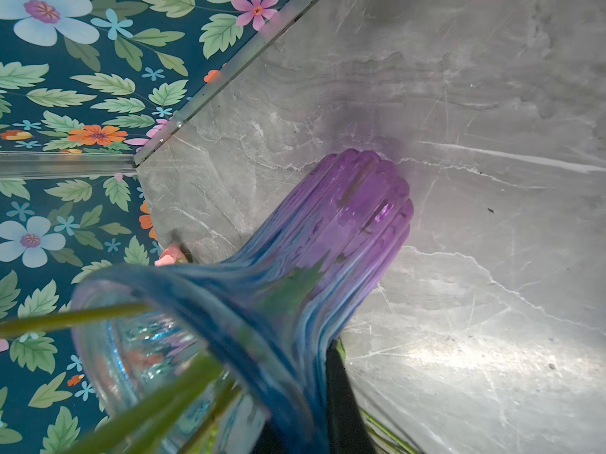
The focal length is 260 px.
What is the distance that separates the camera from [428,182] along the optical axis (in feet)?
0.799

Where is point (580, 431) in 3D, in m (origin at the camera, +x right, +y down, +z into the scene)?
(0.237, 0.165, 0.215)

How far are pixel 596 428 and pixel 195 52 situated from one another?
56.5 cm

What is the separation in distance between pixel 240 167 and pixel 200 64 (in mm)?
152

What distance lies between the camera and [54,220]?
50.7cm

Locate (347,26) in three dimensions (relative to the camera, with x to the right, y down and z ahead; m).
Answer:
(0.046, -0.196, 0.259)

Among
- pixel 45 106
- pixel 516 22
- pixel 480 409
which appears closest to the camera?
pixel 516 22

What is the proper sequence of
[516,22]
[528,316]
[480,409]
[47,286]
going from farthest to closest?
1. [47,286]
2. [480,409]
3. [528,316]
4. [516,22]

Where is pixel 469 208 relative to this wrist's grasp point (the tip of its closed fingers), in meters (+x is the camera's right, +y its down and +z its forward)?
(0.151, -0.064, 0.133)

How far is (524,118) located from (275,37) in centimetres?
27.9

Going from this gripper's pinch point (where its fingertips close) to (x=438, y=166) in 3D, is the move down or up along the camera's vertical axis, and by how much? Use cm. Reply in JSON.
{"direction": "up", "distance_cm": 10.1}

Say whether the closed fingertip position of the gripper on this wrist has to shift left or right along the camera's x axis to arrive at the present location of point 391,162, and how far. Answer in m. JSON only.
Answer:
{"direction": "right", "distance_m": 0.090}

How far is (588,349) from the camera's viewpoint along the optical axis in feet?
0.660

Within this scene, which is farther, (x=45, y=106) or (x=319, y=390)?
(x=45, y=106)

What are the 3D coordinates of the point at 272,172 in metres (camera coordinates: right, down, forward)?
(-0.041, -0.071, 0.349)

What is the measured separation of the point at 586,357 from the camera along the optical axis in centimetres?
20.3

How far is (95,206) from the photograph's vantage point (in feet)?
1.834

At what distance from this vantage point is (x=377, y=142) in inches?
10.37

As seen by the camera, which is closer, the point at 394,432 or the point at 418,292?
the point at 418,292

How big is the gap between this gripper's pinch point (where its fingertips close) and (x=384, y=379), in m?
0.267

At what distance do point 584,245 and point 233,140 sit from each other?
0.397 meters

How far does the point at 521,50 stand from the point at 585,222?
134 millimetres

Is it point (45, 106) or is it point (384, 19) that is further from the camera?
point (45, 106)

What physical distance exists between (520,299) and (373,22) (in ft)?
0.914

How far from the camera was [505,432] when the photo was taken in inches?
9.75

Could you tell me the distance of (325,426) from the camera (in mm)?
72

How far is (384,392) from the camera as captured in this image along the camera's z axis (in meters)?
0.315
